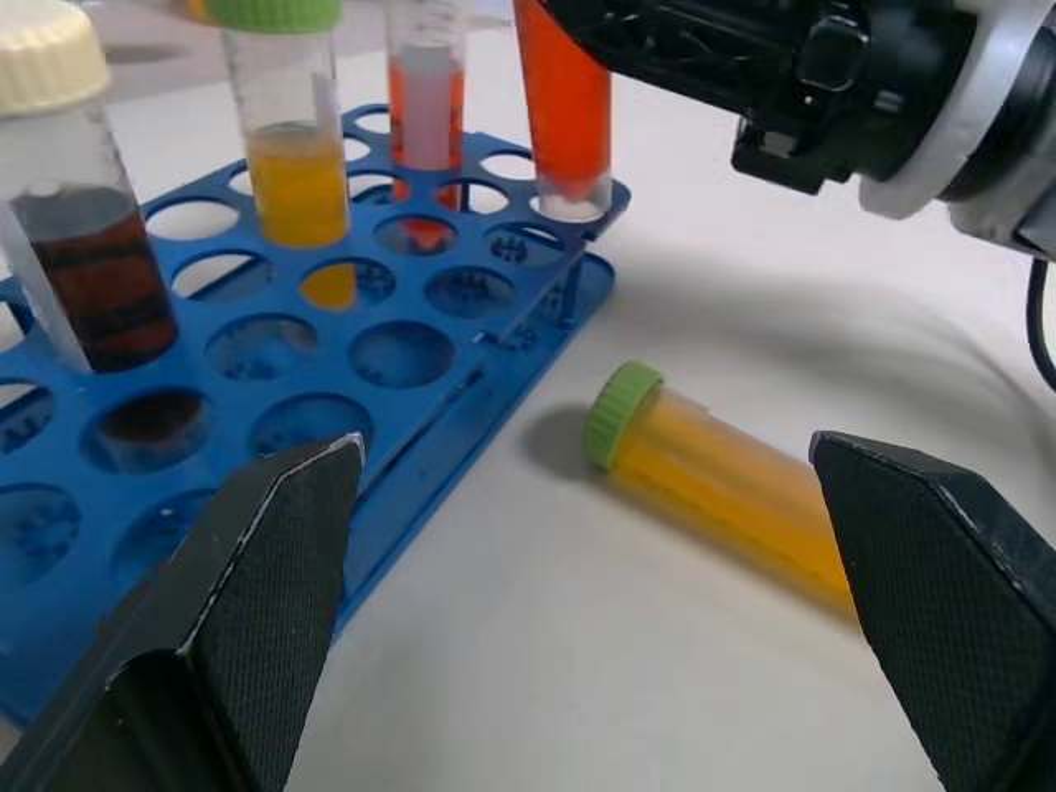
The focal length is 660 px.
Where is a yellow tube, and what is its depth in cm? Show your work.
Position in the image: (731, 490)
Opposite edges: (707, 538), (765, 444)
Span in pixels = sqrt((765 - 707)**2 + (538 - 444)**2) = 110 px
Physical span ~ 3.3 cm
Distance = focal length * physical span / span in pixels = 660 * 3.3 / 110 = 19.8 cm
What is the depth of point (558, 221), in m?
0.237
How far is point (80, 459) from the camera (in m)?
0.143
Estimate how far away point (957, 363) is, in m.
0.268
